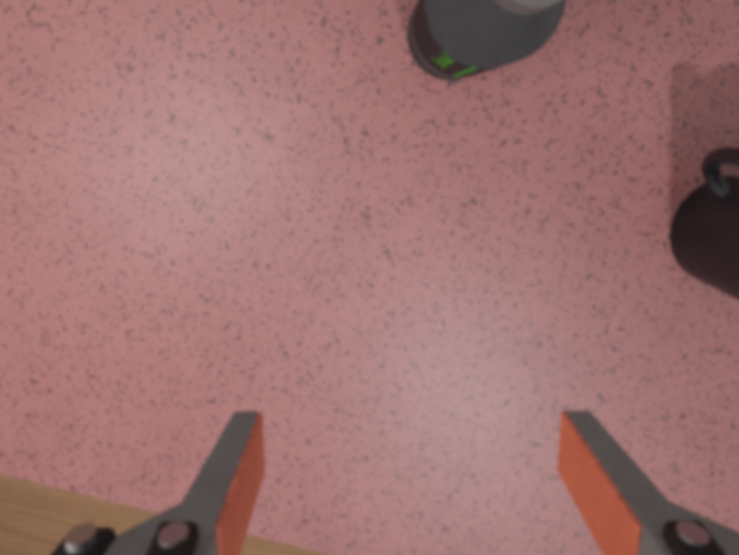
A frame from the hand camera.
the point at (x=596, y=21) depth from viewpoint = 0.30 m
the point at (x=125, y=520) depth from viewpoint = 1.25 m
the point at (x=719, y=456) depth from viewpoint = 0.41 m
